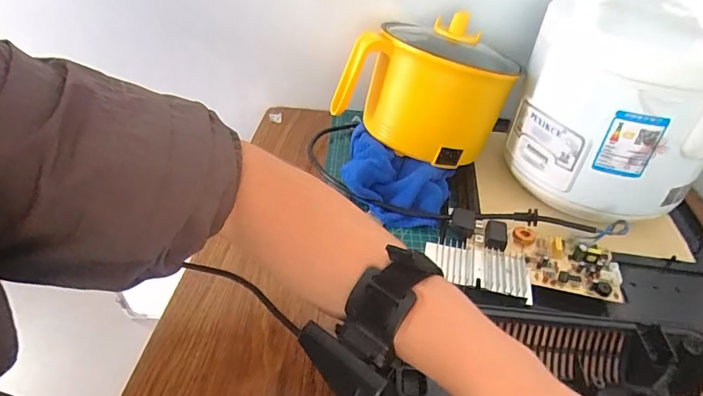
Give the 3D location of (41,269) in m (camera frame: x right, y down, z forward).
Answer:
(-0.201, 0.046, 0.286)

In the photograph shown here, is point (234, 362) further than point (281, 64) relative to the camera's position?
No

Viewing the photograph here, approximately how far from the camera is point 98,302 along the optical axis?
110.9cm

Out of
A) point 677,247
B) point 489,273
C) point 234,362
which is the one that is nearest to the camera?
point 234,362

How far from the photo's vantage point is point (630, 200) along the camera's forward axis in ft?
1.464

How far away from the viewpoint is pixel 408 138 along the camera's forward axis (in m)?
0.492

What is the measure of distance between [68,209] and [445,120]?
1.151 ft

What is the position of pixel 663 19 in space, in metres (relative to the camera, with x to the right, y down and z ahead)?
(0.304, -0.174, 0.429)

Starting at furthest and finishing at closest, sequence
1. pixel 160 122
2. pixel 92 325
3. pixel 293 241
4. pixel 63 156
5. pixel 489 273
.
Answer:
pixel 92 325, pixel 489 273, pixel 293 241, pixel 160 122, pixel 63 156

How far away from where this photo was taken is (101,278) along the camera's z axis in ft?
0.963

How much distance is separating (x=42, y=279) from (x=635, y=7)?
0.575 m

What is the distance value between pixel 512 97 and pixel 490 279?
0.309m

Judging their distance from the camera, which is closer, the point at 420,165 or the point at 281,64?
the point at 420,165

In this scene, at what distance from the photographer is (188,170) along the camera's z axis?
264 millimetres

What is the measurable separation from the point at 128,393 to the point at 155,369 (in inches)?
0.92

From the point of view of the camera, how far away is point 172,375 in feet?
1.106

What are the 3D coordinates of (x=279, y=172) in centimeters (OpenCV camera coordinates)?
(-5.1, -1.8, 30.8)

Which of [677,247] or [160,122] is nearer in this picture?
[160,122]

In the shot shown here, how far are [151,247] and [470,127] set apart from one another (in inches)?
13.36

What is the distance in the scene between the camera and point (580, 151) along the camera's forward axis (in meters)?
0.435

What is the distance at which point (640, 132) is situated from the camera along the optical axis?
1.317ft

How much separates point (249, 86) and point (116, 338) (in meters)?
0.817

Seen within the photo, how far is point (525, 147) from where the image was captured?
48.7 centimetres
